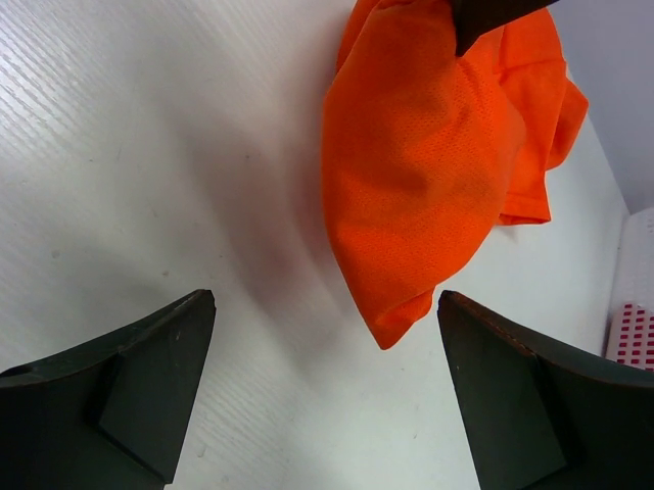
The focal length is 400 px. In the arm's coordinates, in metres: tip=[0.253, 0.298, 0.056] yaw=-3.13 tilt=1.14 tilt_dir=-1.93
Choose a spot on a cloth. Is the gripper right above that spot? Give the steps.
Cloth: pixel (441, 142)
Spot straight below the gripper: (255, 301)
Offset right in the picture: about 0.015 m
Offset up in the picture: about 0.050 m
Picture right, in the arm's axes = (cos(yaw), sin(yaw)) = (cos(-3.13), sin(-3.13)) = (-1.000, -0.012)
Picture up, in the arm's axes = (-sin(yaw), cos(yaw)) = (0.012, -1.000)
Move = offset right * picture right + offset up * picture up = 0.015 * (-1.000, -0.012) + 0.050 * (0.012, -1.000) = (-0.014, -0.050) m
Target = tip + move = (0.253, 0.298) + (-0.014, -0.050) = (0.239, 0.248) m
Length of the move = sqrt((-0.014)^2 + (-0.050)^2) = 0.052 m
Lined up (within 0.02 m)? 0.052 >= 0.02, so no
